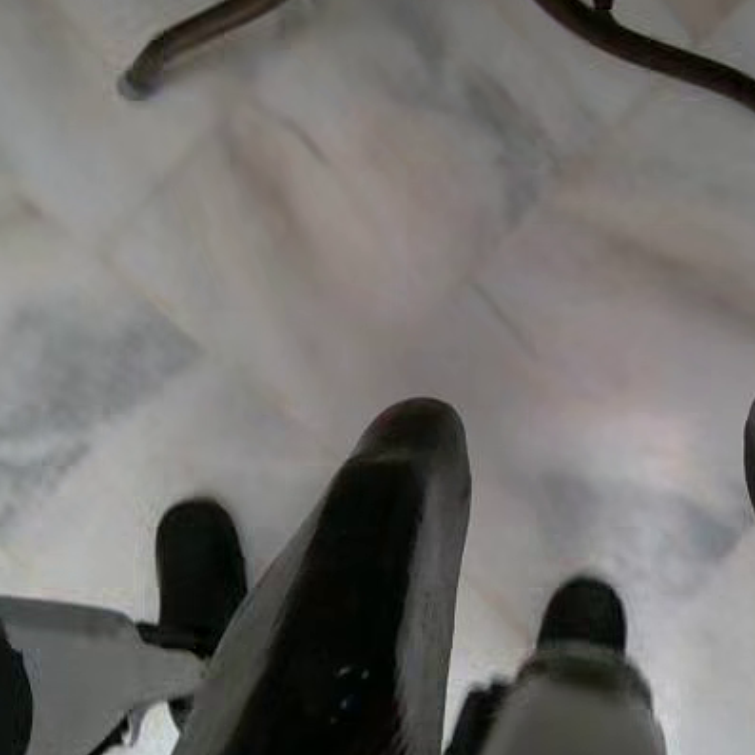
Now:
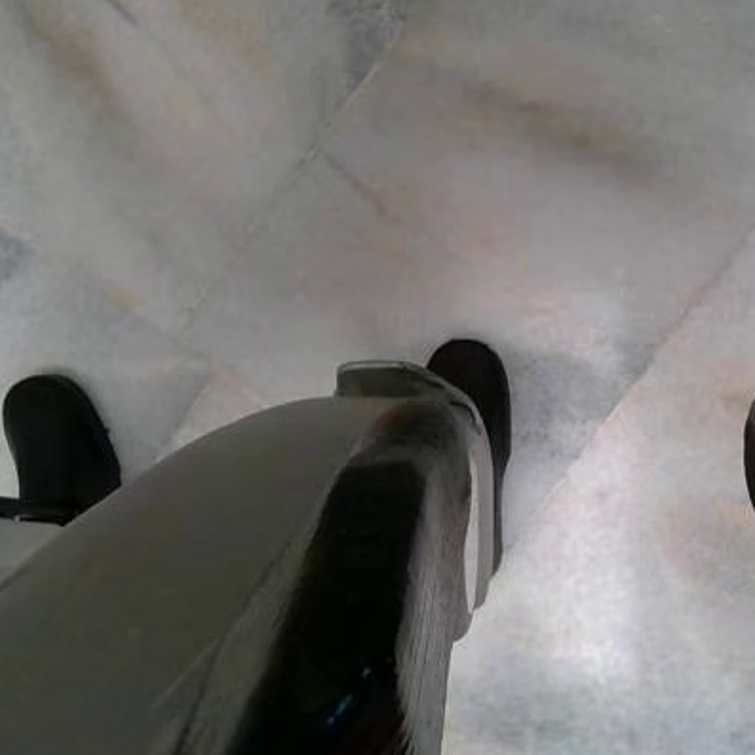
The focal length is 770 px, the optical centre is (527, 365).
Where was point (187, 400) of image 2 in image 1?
hidden
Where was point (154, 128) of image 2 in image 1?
[328, 252]
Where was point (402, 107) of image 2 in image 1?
[551, 252]
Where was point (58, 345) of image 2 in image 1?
[212, 441]
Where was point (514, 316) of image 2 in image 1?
[638, 455]
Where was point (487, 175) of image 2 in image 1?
[624, 321]
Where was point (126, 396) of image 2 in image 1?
[267, 493]
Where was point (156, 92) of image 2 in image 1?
[334, 221]
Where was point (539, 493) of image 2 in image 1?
[647, 631]
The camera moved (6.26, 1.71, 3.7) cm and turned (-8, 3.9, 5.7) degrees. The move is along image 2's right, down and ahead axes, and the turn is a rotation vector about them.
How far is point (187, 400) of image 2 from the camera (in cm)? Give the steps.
Match in image 1: hidden, so can't triangulate
Depth ~ 62.2 cm
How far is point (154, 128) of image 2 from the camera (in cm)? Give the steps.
Match in image 1: (328, 252)
Lens distortion: small
With the camera's turn undone = (328, 252) rotated by (8, -3.9, -5.7) degrees = (248, 160)
Disparity in x = 248 - 154 = 94 px
Pixels from centre = 248 - 527 = -279 px
Depth = (focal length * move right - pixels from centre * move ahead) / disparity = (770 * 6.26 - (-279) * 3.7) / 94 = (4820.2 - (-1032.3)) / 94 = 5852.5 / 94 = 62.3 cm
